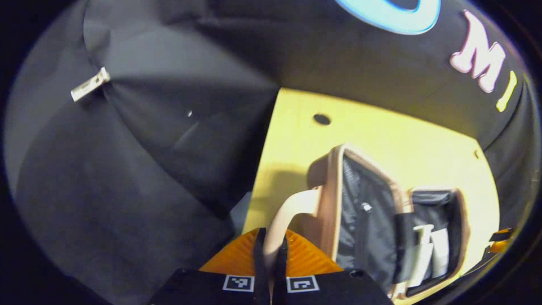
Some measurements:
[request] The spot at (210, 272) closer than the spot at (142, 146)?
a. Yes
b. No
[reply] a.
[request] The spot at (250, 220) closer than the spot at (292, 73)?
a. Yes
b. No
[reply] a.
[request] The spot at (145, 229) closer than the spot at (258, 77)?
a. Yes
b. No
[reply] a.
[request] depth from camera for the spot at (203, 123)
a. 7.2 in
b. 21.5 in
c. 14.9 in
d. 10.4 in
[reply] b.
[request] How far would I have to move to get from the spot at (292, 73) to the spot at (210, 272) in a straight line?
a. 21.6 in
b. 2.5 in
c. 5.1 in
d. 10.5 in
[reply] a.
